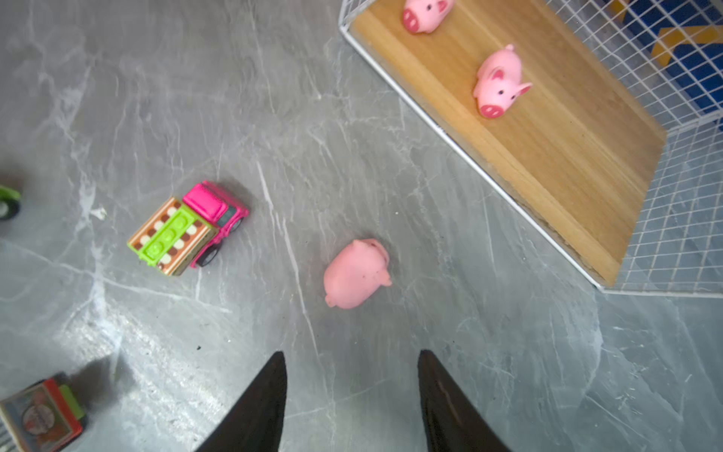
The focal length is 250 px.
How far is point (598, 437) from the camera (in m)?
0.19
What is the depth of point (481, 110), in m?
0.20
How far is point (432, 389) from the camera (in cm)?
7.9
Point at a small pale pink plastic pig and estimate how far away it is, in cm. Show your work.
Pixel: (498, 88)
Edges: (482, 64), (515, 99)
Size in the image = √((515 − 482)² + (99 − 64)²) = 48 px
Actual size ≈ 3.7 cm
Depth = focal length × actual size ÷ size in the image = 250 × 3.7 ÷ 48 = 19.3 cm
